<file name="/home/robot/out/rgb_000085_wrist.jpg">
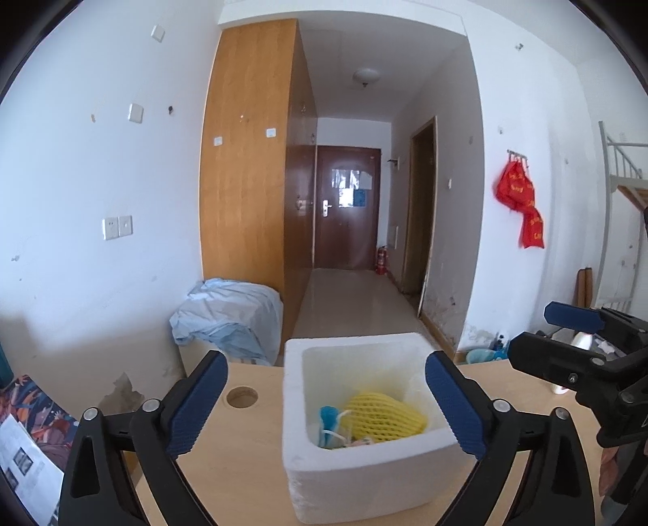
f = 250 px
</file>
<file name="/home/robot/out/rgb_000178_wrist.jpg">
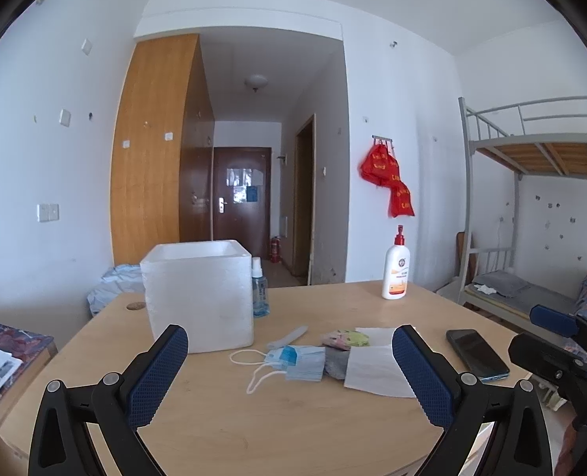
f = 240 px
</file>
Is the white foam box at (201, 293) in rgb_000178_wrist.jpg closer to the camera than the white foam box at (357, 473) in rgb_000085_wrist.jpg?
no
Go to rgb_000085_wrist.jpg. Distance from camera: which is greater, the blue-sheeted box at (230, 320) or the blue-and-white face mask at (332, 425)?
the blue-sheeted box
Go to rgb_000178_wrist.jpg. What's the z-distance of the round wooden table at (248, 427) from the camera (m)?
0.2 m
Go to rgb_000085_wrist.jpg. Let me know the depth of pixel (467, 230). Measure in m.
1.6 m
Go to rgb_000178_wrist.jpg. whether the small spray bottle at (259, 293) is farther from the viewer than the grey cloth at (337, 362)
yes
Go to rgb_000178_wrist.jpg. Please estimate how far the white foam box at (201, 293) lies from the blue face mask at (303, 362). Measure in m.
0.2 m
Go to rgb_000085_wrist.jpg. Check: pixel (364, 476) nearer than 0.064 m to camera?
no
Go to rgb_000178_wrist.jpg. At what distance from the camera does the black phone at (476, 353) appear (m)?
0.3 m
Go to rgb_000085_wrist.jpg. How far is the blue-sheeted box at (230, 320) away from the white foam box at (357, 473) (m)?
1.2 m
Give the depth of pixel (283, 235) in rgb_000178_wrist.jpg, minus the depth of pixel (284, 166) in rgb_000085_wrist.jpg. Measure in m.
2.6 m
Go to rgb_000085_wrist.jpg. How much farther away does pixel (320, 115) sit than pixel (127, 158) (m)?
2.6 m
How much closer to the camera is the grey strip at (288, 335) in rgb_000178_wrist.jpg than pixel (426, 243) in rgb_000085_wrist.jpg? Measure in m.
2.4 m
